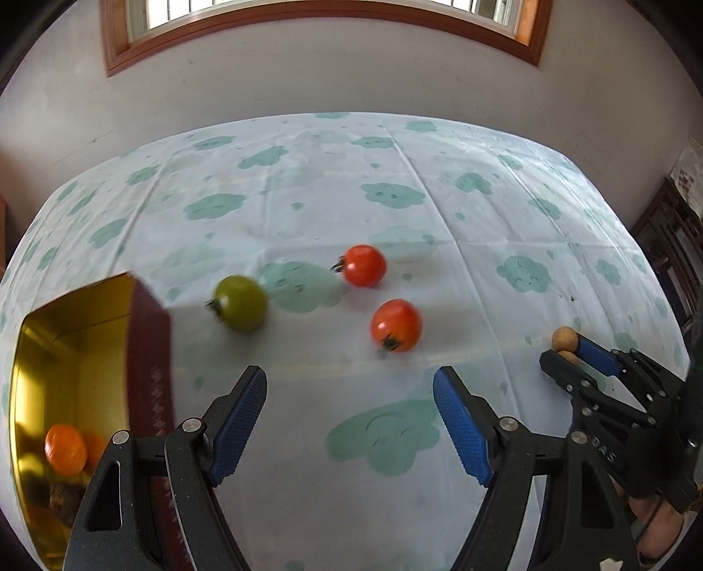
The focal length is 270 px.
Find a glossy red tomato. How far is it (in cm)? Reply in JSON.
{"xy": [396, 322], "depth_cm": 15.5}
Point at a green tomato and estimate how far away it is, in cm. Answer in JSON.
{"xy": [240, 302], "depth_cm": 15.3}
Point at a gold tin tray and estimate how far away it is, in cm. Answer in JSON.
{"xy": [118, 345], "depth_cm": 15.5}
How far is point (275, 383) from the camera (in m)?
0.16
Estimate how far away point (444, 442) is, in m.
0.14
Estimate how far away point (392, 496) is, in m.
0.12
